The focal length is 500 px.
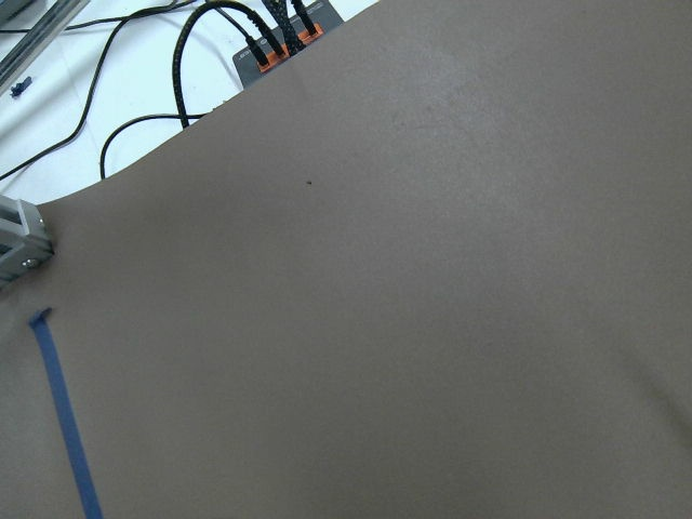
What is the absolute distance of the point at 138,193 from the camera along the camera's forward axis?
307 millimetres

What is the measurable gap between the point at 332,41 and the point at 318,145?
6.7 cm

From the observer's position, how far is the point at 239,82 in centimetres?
43.5

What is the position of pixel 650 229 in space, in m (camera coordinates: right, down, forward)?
(0.137, -0.013, 0.227)

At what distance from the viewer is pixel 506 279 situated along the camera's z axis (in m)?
0.238

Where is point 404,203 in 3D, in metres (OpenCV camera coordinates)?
(0.030, -0.028, 0.261)

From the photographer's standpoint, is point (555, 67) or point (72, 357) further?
point (72, 357)

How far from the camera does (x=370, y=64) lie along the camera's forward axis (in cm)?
28.7

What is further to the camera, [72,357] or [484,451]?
[72,357]

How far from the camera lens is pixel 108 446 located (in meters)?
0.272

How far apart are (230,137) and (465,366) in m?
0.187

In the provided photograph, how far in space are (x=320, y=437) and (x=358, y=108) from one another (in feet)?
0.580

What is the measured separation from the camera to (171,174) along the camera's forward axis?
12.00 inches

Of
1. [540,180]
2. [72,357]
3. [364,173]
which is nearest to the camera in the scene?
[540,180]

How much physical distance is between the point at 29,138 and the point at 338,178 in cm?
38.5

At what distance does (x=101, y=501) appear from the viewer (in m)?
0.266

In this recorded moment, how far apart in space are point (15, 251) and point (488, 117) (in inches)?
10.82

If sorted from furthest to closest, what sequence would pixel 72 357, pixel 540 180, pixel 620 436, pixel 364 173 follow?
pixel 72 357
pixel 364 173
pixel 540 180
pixel 620 436

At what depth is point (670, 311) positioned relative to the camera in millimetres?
217

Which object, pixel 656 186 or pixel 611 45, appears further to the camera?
pixel 611 45

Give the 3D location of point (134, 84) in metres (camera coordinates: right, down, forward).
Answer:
(-0.201, -0.163, 0.472)

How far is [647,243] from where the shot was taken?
22.6cm

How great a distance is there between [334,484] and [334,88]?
0.212 metres
